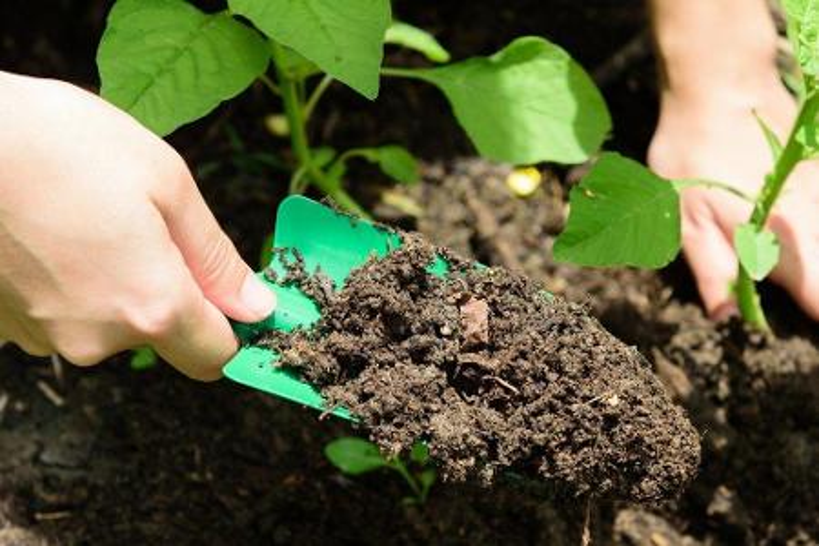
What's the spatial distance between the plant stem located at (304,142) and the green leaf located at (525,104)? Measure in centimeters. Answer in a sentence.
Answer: The distance separating the plant stem located at (304,142) and the green leaf located at (525,104) is roughly 9.4 cm.
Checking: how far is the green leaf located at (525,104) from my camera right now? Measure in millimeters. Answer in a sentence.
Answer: Along the camera's viewing axis, the green leaf located at (525,104) is 683 mm out.
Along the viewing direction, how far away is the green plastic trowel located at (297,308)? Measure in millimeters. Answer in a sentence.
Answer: The depth of the green plastic trowel located at (297,308) is 588 mm.
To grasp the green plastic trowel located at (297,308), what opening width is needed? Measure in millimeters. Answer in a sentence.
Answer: The green plastic trowel located at (297,308) has a width of 70 mm.
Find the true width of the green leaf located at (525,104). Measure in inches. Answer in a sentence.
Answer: The real width of the green leaf located at (525,104) is roughly 2.0 in.
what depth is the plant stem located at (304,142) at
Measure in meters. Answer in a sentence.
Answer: The plant stem located at (304,142) sits 0.698 m from the camera.
